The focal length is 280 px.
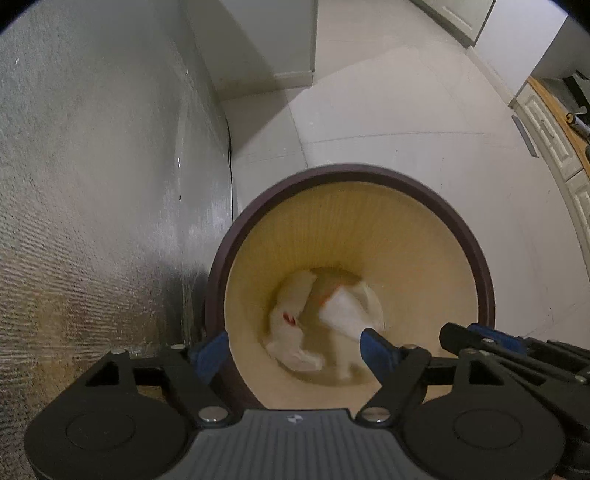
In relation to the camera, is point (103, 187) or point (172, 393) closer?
point (172, 393)

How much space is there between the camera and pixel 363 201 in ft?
0.858

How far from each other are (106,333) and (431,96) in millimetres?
1283

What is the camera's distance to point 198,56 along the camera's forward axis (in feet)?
1.833

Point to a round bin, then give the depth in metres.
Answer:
(460,241), 0.223 metres

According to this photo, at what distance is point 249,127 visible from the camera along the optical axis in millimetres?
843

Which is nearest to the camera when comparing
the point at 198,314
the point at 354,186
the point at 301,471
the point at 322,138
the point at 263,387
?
the point at 301,471

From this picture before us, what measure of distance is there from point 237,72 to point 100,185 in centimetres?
85.9

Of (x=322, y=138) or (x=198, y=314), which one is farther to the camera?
(x=322, y=138)

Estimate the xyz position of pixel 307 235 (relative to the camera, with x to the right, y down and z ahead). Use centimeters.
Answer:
(1.5, -3.8, 31.0)

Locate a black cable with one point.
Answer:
(229,147)

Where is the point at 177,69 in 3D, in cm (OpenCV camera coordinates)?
(-22.1, -37.9, 38.7)

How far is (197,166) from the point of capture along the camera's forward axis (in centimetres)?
47.4

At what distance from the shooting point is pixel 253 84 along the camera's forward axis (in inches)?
33.06

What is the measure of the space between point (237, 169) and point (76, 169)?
700mm

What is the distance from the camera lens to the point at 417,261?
28.6 centimetres

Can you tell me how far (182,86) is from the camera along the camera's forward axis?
0.413 m

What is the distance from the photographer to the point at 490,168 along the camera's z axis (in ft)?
2.646

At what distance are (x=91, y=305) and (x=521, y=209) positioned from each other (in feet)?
3.982
